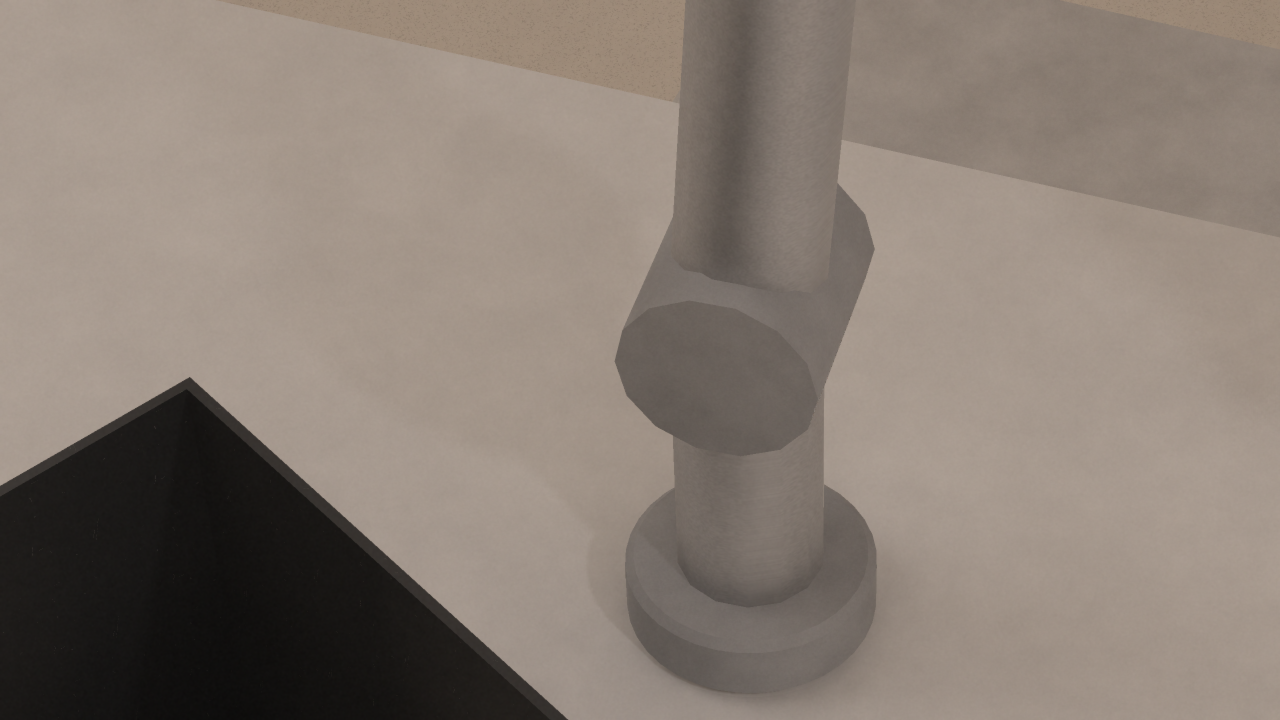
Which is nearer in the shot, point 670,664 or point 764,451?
point 764,451

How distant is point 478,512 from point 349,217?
22.5cm

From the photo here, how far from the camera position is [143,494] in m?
1.43

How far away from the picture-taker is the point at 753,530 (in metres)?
1.53

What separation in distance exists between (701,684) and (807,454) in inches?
5.09

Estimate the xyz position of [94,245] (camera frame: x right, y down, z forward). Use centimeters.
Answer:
(-28.1, -5.9, 180.5)

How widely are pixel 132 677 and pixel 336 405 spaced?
10.47 inches

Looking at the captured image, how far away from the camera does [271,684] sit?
4.922 ft

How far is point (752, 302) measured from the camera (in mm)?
1423

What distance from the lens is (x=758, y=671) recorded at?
155.9 centimetres

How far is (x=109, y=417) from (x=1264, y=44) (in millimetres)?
1541

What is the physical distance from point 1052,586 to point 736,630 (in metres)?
0.16

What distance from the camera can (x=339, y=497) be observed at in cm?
167.1

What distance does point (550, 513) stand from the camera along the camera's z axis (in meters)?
1.66

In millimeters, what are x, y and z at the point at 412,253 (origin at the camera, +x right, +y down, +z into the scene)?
(-116, -54, 1793)

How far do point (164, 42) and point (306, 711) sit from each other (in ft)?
1.84

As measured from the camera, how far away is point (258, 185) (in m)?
1.83

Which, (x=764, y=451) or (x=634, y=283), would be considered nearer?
(x=764, y=451)

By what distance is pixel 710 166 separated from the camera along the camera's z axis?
139.1 cm

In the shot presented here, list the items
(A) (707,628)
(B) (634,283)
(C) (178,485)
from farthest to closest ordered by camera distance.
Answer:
(B) (634,283) > (A) (707,628) > (C) (178,485)

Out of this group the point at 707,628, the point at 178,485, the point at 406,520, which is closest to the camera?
the point at 178,485

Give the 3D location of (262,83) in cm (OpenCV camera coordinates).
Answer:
(-20.4, -14.9, 189.5)

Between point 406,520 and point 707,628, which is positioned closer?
point 707,628
